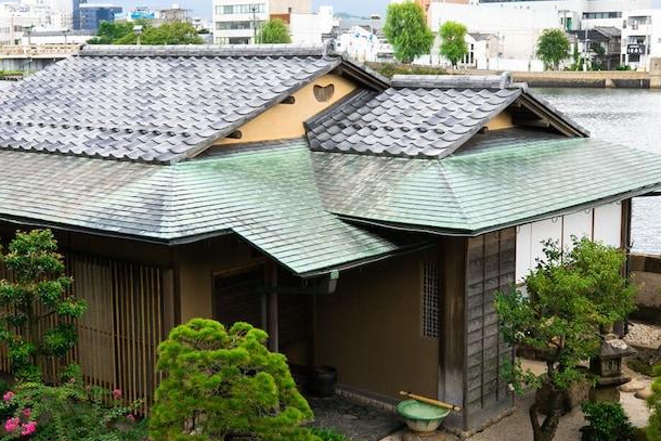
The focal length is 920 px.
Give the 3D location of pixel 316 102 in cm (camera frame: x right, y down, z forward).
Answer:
(-23, -201, 1551)

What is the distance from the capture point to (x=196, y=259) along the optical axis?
1180cm

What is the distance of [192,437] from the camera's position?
8042mm

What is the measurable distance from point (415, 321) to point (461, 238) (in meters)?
1.48

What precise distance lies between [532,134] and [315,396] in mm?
6123

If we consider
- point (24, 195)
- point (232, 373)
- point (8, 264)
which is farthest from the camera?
point (24, 195)

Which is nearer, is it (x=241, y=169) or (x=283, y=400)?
(x=283, y=400)

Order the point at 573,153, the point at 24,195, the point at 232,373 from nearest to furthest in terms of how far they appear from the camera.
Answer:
the point at 232,373 < the point at 24,195 < the point at 573,153

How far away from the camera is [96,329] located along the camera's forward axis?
1252 centimetres

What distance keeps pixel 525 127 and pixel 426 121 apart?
2887 mm

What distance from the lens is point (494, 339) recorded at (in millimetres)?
13422

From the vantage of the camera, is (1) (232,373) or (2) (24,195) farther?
(2) (24,195)

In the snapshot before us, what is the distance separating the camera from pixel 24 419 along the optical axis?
9.98 meters

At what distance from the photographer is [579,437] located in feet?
43.8

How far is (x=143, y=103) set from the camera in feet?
49.5

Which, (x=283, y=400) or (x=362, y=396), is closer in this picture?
(x=283, y=400)

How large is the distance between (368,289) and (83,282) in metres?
4.14

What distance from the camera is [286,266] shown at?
1105 centimetres

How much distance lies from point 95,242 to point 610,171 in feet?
28.5

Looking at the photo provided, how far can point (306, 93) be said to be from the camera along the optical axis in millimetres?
15214

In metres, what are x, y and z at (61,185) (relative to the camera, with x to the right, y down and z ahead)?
(-3.80, -0.49, 12.88)

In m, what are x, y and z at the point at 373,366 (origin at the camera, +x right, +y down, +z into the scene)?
(0.64, 2.20, 13.89)

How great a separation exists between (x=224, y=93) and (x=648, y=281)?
10180 mm
